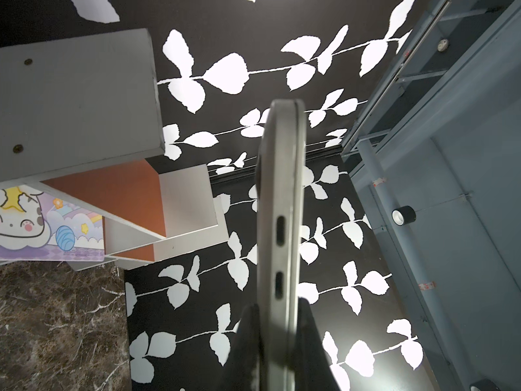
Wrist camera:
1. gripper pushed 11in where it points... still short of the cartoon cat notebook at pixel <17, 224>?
nope
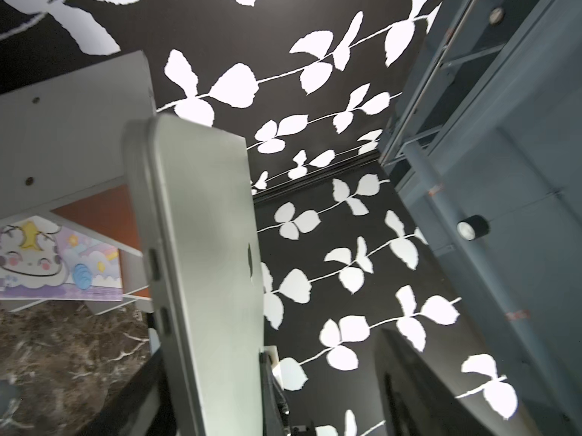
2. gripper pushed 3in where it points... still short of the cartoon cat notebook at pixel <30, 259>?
yep
